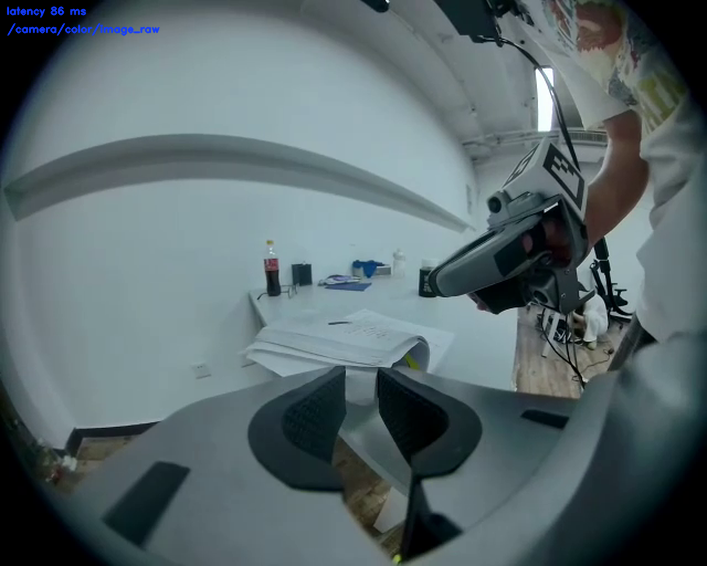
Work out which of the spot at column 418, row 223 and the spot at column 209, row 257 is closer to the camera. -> spot at column 209, row 257
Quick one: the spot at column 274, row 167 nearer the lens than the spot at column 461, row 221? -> Yes.
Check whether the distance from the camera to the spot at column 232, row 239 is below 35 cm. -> No.
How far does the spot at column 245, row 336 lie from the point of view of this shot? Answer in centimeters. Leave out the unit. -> 80.0
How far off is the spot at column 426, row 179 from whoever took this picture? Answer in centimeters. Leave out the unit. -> 149.3
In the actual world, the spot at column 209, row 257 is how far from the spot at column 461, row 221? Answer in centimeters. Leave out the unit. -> 308.8
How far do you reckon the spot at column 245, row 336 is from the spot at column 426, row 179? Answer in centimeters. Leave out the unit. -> 203.0
